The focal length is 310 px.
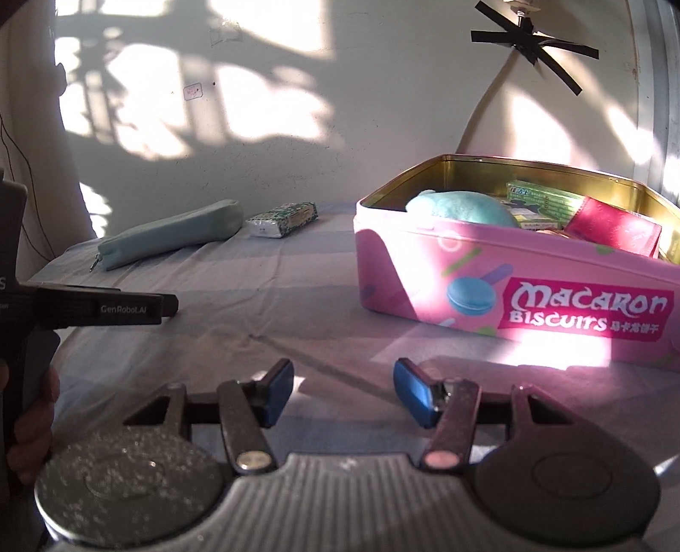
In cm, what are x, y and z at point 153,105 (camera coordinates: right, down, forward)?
(-30.6, -28.3, 40.0)

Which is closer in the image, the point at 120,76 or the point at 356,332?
the point at 356,332

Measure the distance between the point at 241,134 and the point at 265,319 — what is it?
33.4cm

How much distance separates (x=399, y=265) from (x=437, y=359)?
0.191ft

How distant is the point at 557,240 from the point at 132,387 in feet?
0.87

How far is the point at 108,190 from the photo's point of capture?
482mm

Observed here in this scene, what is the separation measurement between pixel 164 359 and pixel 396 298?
16.4 centimetres

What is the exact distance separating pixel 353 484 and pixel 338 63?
45.6 centimetres

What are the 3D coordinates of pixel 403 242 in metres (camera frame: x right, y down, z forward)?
(0.036, -0.019, 0.176)

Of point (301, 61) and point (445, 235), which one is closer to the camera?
point (445, 235)

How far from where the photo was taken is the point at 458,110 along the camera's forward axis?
1.250ft

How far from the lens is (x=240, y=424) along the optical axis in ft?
0.22

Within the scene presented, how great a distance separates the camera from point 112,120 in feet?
1.34

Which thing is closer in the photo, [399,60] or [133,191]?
[399,60]

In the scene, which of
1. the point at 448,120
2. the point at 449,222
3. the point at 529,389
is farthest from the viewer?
the point at 448,120

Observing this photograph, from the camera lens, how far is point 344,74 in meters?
0.37

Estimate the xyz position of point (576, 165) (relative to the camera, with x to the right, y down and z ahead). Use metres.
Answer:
(0.380, -0.186, 0.388)

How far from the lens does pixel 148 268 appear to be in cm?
33.2

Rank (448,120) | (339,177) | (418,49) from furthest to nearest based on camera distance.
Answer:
(339,177), (448,120), (418,49)

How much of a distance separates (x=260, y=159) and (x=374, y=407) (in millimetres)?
409

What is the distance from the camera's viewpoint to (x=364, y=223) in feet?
0.61

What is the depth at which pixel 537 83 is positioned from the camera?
336mm

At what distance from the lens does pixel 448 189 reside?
0.43 metres
